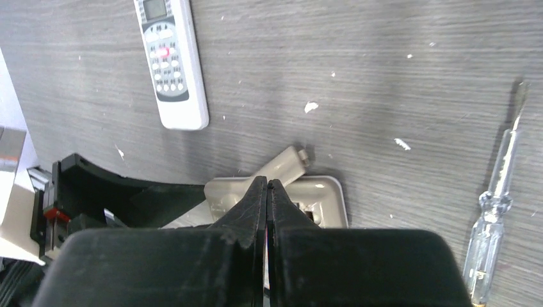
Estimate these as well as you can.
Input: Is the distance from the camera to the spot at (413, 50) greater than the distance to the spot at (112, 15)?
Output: No.
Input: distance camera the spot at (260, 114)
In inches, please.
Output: Roughly 8.6 in.
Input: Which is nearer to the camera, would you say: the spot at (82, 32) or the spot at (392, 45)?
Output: The spot at (392, 45).
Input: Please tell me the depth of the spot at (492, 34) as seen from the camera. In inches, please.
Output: Roughly 5.2 in.
